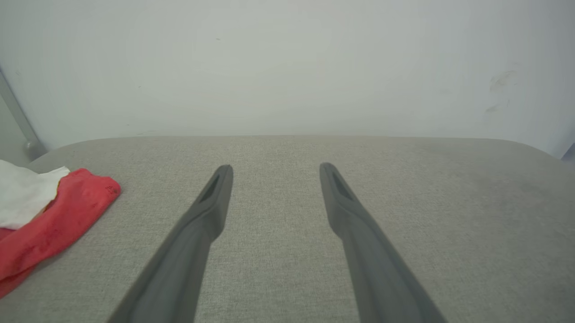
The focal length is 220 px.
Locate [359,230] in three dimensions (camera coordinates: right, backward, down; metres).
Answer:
(0.023, -0.069, 0.024)

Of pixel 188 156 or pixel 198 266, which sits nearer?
pixel 198 266

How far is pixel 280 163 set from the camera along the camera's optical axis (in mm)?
351

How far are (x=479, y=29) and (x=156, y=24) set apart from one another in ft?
2.697

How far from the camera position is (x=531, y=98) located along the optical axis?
684mm

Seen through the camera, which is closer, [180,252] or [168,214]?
[180,252]

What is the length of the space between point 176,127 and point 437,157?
637 mm

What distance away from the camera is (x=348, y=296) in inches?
7.31

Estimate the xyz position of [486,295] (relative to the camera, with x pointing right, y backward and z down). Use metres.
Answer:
(0.184, -0.191, 0.132)

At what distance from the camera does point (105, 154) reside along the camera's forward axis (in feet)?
1.176

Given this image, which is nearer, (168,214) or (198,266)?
(198,266)

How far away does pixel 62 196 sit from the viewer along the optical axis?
0.753 ft

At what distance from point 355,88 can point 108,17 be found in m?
0.620

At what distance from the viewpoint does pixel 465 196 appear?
11.93 inches

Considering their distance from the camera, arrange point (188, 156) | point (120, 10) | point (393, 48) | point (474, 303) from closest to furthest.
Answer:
point (474, 303) → point (188, 156) → point (120, 10) → point (393, 48)

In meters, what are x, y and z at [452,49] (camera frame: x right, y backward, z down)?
(0.451, -0.582, -0.285)

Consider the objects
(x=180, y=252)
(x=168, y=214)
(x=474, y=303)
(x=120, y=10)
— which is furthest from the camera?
(x=120, y=10)

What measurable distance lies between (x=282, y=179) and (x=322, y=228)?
0.309 ft

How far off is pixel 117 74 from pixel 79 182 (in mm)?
403

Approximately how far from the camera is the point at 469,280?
202 millimetres

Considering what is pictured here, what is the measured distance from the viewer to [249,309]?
0.566 feet

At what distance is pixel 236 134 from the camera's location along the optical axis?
0.648m

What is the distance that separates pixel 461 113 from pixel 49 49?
1145 mm
